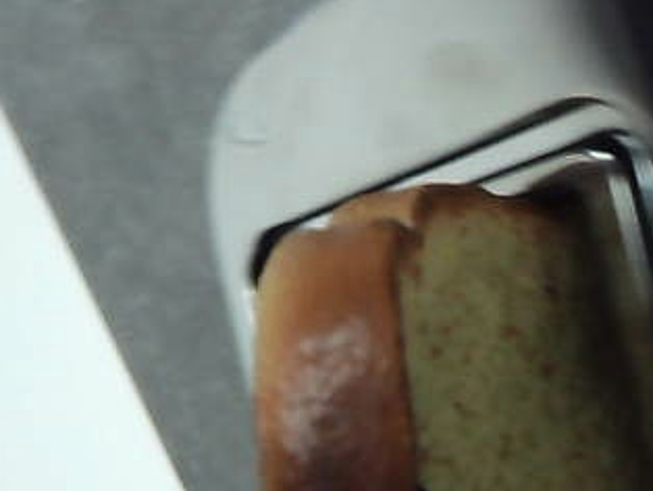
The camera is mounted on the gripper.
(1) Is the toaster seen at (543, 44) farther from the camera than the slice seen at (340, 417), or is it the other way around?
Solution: toaster
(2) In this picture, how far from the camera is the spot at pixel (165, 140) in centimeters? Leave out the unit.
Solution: 60.3
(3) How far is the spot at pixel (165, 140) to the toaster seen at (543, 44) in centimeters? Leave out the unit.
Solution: 45.9
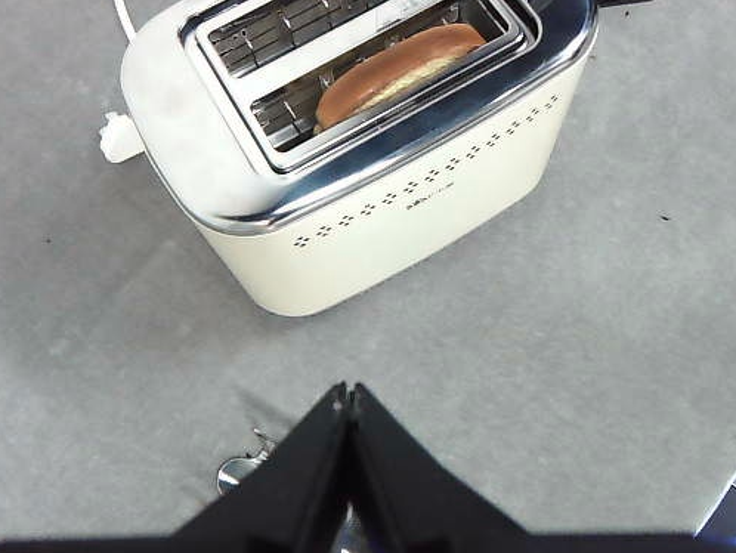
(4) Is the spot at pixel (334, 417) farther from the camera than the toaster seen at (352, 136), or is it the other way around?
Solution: toaster seen at (352, 136)
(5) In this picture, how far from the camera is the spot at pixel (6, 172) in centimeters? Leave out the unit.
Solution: 55.5
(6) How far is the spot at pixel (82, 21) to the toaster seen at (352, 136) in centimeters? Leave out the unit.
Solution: 40.5
